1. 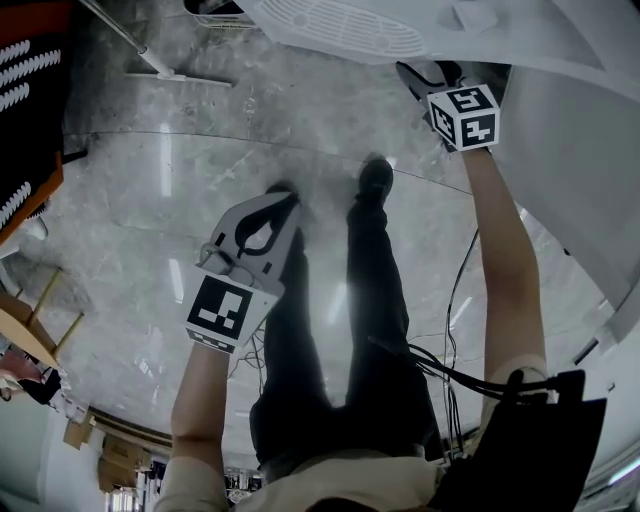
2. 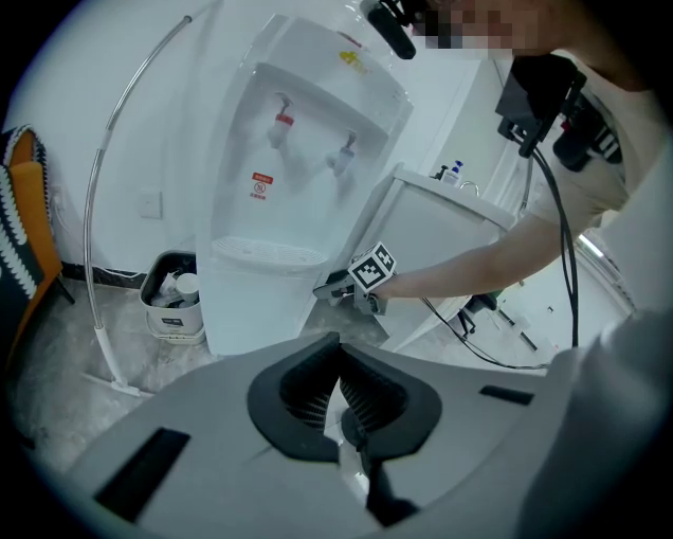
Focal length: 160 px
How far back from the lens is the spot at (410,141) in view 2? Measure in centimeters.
Roughly 55.8 cm.

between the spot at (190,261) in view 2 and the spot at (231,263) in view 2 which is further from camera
The spot at (190,261) in view 2, by depth.

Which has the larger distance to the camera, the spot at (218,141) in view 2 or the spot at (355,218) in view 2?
It would be the spot at (355,218) in view 2.

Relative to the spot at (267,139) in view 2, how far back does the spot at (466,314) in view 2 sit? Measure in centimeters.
About 122.9 cm further away.

